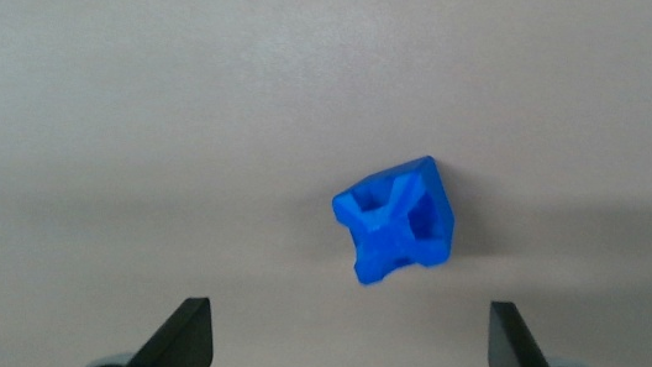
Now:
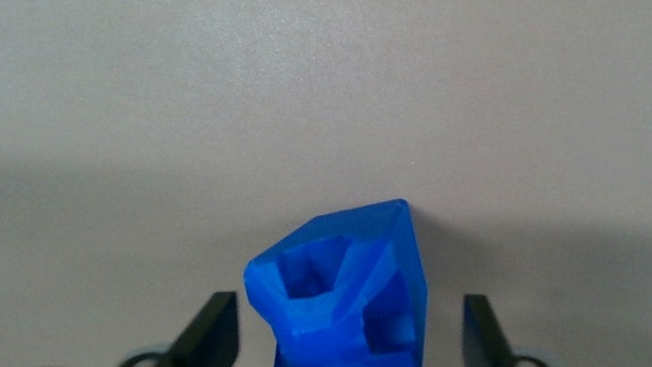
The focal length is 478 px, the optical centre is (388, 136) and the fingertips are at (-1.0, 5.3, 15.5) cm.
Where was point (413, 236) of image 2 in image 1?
[437, 175]
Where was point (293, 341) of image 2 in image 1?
[368, 235]
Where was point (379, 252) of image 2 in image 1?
[414, 181]
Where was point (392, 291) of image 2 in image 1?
[424, 203]
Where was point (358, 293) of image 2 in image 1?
[404, 206]
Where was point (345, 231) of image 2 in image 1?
[390, 174]
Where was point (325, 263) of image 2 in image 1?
[380, 194]
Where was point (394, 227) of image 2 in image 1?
[423, 169]
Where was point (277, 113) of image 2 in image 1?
[332, 104]
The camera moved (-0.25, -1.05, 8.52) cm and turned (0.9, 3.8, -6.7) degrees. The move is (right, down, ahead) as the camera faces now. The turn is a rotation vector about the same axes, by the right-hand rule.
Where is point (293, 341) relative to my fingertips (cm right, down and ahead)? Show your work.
Match in image 1: (368, 235)
Lens distortion: small
Corrected for the turn = (368, 235) rotated by (-0.9, -3.8, 6.7) degrees = (324, 239)
Shift in y = 239 - 341 = -102 px
Pixels from centre = 239 - 136 = 103 px
Depth = (focal length · move down - pixels from centre · move ahead) / shift = (478 · (-1.05) - 103 · 8.52) / (-102) = (-501.9 - 877.56) / (-102) = -1379.46 / (-102) = 13.5 cm
Right of the camera = (x - centre x) · depth / focal length = (293 - 388) · 13.5 / 478 = -2.7 cm
Down from the camera = (y - centre y) · depth / focal length = (341 - 136) · 13.5 / 478 = 5.8 cm
From the fingertips = (right, down, depth) - fingertips = (-2.7, 5.8, 13.5) - (-1.0, 5.3, 15.5) = (-1.7, 0.5, -2.0) cm
Would closing now pinch that exact spot? yes
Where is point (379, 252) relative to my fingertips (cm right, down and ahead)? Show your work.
Match in image 1: (414, 181)
Lens distortion: small
Corrected for the turn = (414, 181) rotated by (-0.9, -3.8, 6.7) degrees = (376, 189)
Shift in y = 189 - 252 = -63 px
Pixels from centre = 189 - 136 = 53 px
Depth = (focal length · move down - pixels from centre · move ahead) / shift = (478 · (-1.05) - 53 · 8.52) / (-63) = (-501.9 - 451.56) / (-63) = -953.46 / (-63) = 15.1 cm
Right of the camera = (x - centre x) · depth / focal length = (379 - 388) · 15.1 / 478 = -0.3 cm
Down from the camera = (y - centre y) · depth / focal length = (252 - 136) · 15.1 / 478 = 3.7 cm
From the fingertips = (right, down, depth) - fingertips = (-0.3, 3.7, 15.1) - (-1.0, 5.3, 15.5) = (0.7, -1.6, -0.4) cm
Would closing now pinch that exact spot? maybe
